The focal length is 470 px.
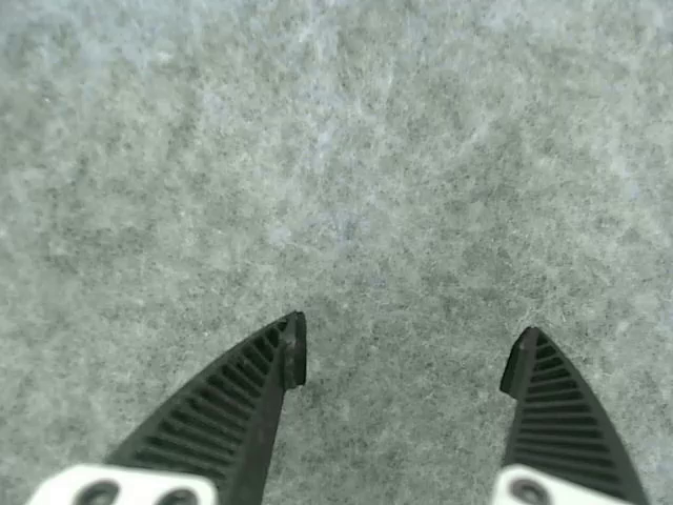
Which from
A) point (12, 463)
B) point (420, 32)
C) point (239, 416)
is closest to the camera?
point (239, 416)

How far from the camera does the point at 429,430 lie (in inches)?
5.53

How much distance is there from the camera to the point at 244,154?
13.0 cm

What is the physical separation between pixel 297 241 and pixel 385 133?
4.1 cm

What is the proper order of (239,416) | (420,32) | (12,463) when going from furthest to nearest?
1. (420,32)
2. (12,463)
3. (239,416)

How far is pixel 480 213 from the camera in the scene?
14.6 centimetres

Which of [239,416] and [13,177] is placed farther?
[13,177]

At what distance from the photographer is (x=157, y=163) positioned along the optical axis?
0.408ft

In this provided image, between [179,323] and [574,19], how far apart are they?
15.5 centimetres

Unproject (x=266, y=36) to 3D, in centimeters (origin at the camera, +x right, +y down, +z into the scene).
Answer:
(-2.2, -6.0, 13.2)

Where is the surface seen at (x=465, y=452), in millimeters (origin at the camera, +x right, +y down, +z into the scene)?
(35, 60, 143)

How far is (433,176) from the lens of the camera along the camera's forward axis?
5.62 inches

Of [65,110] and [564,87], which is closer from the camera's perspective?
[65,110]

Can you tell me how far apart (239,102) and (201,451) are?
0.089 m

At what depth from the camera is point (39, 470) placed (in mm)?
116

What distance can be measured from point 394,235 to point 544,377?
5.5cm

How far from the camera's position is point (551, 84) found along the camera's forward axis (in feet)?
0.502

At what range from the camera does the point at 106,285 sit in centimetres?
12.1

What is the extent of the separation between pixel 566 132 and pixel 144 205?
0.426 ft

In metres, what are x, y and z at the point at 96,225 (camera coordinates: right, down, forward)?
(-0.064, -0.007, 0.121)

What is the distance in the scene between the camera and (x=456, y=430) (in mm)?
143

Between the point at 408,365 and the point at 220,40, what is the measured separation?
0.105 metres

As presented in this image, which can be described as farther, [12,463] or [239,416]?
[12,463]
